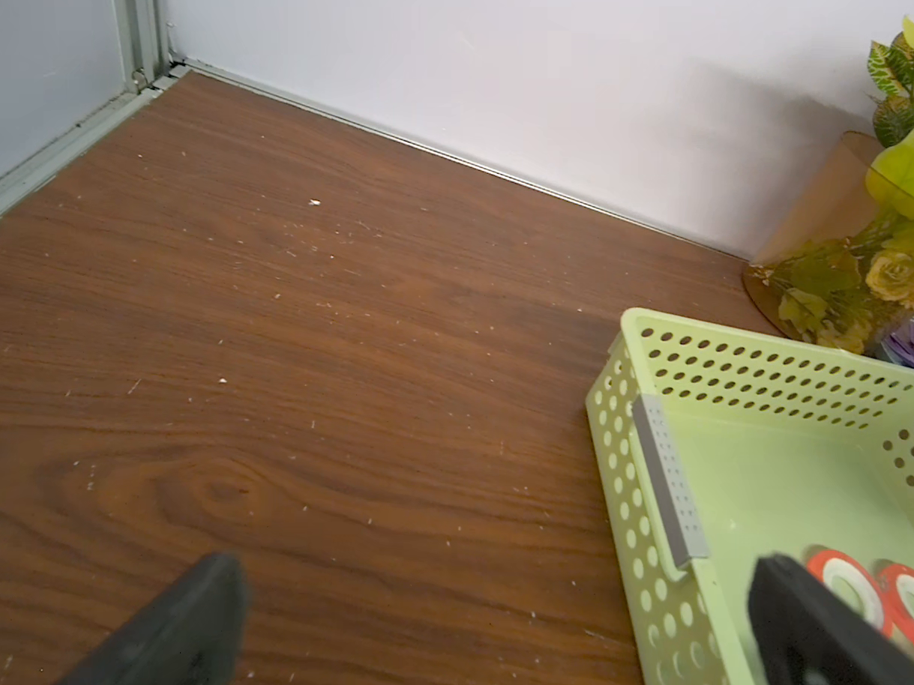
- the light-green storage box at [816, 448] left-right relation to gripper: right
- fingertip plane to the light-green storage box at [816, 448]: 251 millimetres
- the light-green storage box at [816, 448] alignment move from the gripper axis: right by 262 millimetres / down by 219 millimetres
